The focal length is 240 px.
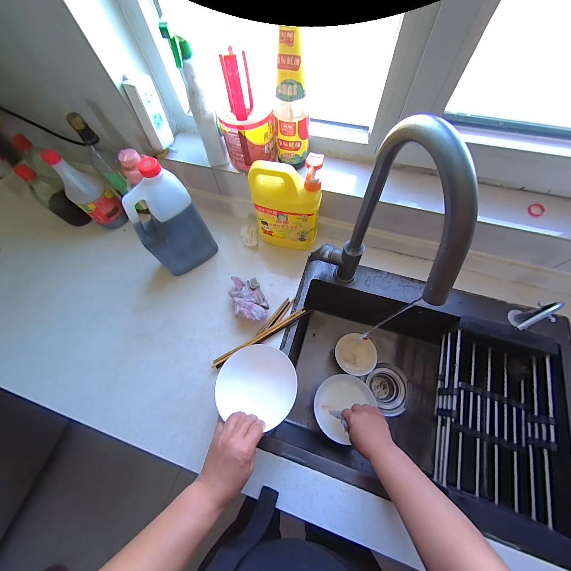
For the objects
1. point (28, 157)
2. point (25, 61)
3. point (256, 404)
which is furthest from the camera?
point (28, 157)

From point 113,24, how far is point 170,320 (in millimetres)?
576

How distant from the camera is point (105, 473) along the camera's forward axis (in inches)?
49.19

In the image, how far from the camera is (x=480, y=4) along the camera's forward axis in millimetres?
310

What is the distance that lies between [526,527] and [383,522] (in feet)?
0.805

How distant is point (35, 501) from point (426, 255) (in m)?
1.881

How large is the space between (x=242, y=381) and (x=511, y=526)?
1.704 feet

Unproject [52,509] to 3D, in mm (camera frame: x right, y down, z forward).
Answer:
(-1087, 1046, 1127)

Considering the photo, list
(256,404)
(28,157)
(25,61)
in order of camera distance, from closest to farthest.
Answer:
(256,404) → (25,61) → (28,157)

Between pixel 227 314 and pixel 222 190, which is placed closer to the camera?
pixel 227 314

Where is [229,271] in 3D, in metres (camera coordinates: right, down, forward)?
(-0.143, -0.036, 0.617)

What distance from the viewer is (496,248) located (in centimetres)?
58.0

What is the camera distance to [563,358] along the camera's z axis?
50.9 centimetres

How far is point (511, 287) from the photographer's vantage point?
1.866ft

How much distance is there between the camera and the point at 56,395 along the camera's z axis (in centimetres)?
51.8

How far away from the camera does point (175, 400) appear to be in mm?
504

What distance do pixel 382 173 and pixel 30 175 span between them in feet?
2.567

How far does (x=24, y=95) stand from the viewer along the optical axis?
581 millimetres

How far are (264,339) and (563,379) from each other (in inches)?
24.50

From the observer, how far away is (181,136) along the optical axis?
625 millimetres

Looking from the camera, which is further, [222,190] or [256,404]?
[222,190]

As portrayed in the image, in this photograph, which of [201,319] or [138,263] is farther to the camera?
[138,263]

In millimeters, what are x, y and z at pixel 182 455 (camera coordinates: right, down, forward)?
(-198, 327, 463)
